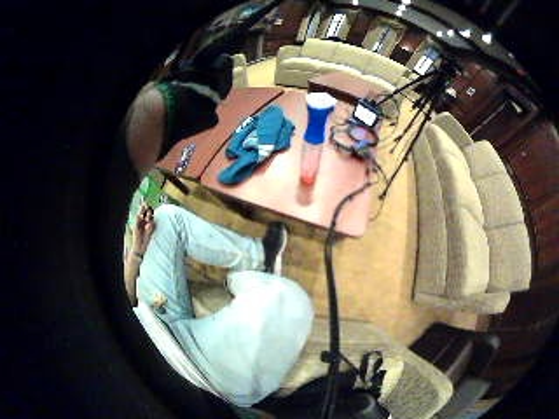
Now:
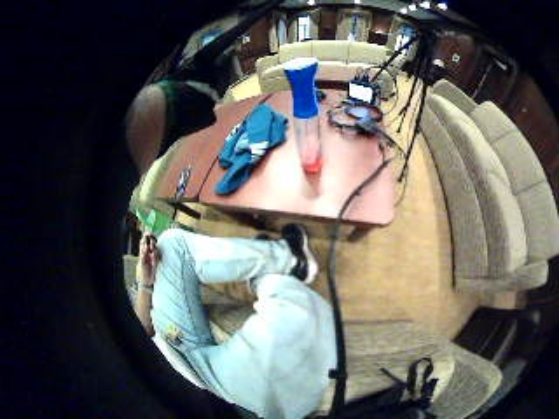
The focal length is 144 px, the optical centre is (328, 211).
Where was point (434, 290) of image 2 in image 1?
[393, 299]
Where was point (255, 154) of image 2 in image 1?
[261, 155]
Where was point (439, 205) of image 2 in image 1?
[411, 226]
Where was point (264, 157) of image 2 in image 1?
[268, 159]
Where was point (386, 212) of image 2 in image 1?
[361, 226]
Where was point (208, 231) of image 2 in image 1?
[194, 208]
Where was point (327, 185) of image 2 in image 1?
[316, 196]
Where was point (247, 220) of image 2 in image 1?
[235, 207]
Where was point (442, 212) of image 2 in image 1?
[413, 233]
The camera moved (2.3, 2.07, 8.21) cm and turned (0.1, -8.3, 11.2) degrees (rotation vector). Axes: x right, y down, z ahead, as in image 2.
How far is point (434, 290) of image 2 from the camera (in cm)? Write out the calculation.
In image 1: (393, 299)
Lens distortion: too large to triangulate
Estimated depth ≈ 63.8 cm
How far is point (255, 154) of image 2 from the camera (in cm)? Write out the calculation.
In image 1: (261, 155)
Lens distortion: too large to triangulate
Estimated depth ≈ 34.6 cm
